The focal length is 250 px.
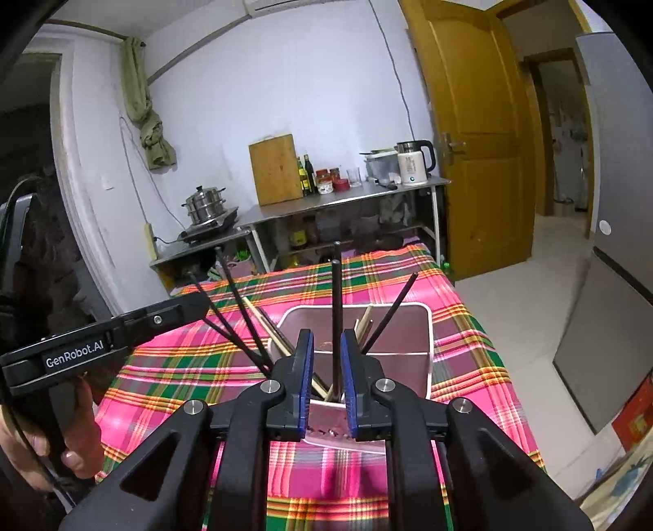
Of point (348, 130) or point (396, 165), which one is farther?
point (348, 130)

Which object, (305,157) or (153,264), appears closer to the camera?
(153,264)

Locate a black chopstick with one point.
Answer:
(336,311)

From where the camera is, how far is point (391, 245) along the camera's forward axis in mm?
1374

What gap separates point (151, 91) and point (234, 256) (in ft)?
5.011

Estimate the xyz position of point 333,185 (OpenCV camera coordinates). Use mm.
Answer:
(58, -551, 1502)

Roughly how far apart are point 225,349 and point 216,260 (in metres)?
1.105

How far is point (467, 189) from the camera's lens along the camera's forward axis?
1267 millimetres

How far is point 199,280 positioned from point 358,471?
5.018 feet

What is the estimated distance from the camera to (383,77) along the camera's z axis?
1.257 metres

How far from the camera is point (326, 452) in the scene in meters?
0.237

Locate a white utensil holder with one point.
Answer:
(412, 347)

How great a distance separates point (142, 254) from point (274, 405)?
1599mm

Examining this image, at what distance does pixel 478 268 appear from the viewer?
1.517 m

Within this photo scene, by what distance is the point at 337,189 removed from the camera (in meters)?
1.504

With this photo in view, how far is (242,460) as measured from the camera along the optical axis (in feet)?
0.153

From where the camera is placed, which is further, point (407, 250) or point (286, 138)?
point (286, 138)

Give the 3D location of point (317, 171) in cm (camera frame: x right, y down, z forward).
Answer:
(-4.5, -66.9, 154.4)

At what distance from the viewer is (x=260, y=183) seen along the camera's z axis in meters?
1.563
